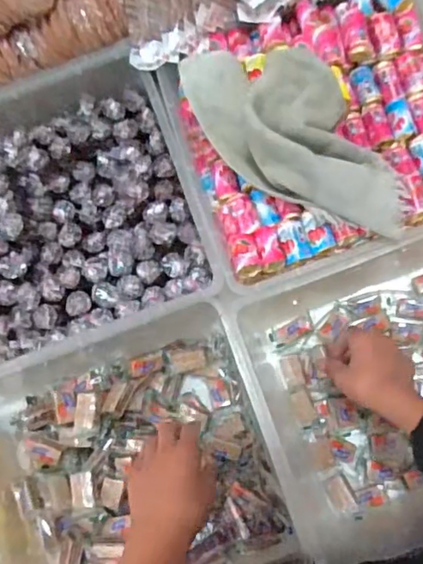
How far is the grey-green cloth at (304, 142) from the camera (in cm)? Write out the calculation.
Endpoints: (179, 63), (400, 233)
True size: about 26.3 cm
Apparent size = sqrt((400 - 179)^2 + (233 - 63)^2) = 279 px
Focal length: about 520 px
Distance = focal length * true size / apparent size = 520 * 26.3 / 279 = 49.0 cm
